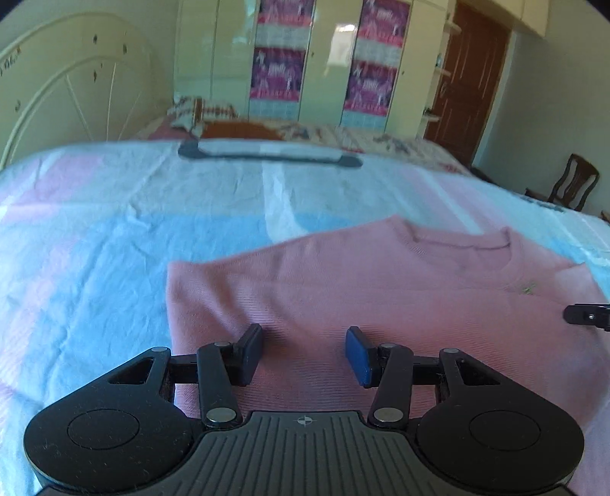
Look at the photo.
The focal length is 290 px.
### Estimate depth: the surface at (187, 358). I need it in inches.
About 3.6 inches from the camera.

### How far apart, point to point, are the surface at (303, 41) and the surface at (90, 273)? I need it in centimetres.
I'd say 220.0 centimetres.

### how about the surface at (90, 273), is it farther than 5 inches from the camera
yes

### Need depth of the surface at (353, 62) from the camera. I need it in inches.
The depth is 69.9 inches.

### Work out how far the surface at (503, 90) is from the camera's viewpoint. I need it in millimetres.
Close to 2287 millimetres.

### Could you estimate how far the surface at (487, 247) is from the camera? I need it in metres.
0.264 metres.

